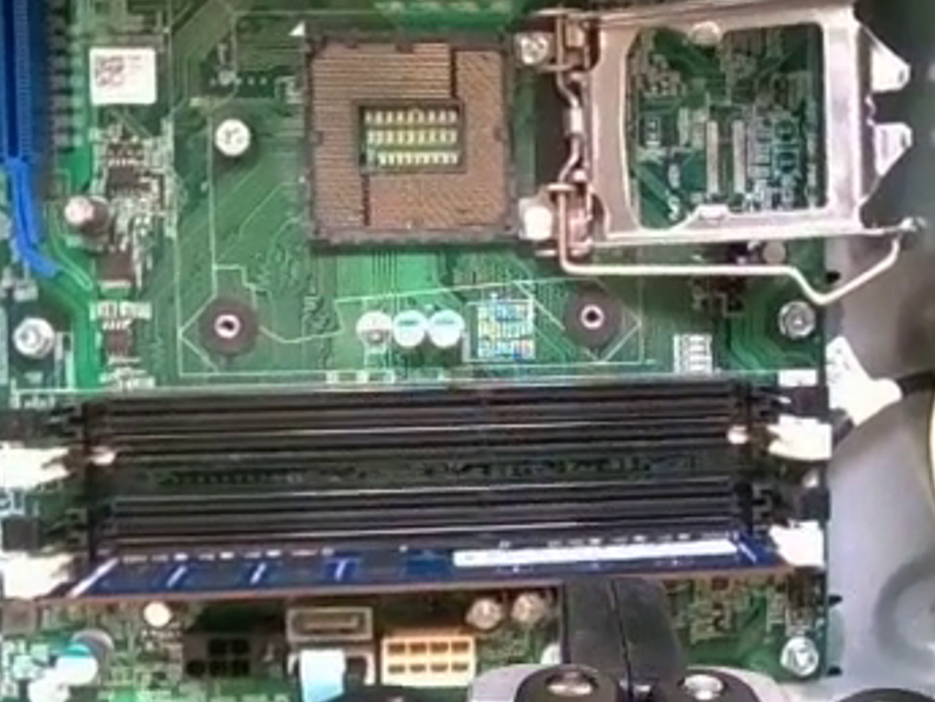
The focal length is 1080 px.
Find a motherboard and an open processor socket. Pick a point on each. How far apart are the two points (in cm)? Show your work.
Motherboard: at (205, 259), depth: about 21.9 cm
Open processor socket: at (403, 140), depth: about 21.9 cm
Offset in the image plane: about 4.7 cm
Depth offset = 21.9 - 21.9 = 0.0 cm
Distance = sqrt(offset in the image plane^2 + depth offset^2) = sqrt(4.7^2 + 0.0^2) = 4.7 cm
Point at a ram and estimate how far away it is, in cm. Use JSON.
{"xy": [425, 559], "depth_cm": 21.0}
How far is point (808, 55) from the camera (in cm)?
22.2
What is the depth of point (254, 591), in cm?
19.6
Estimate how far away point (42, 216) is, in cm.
21.5
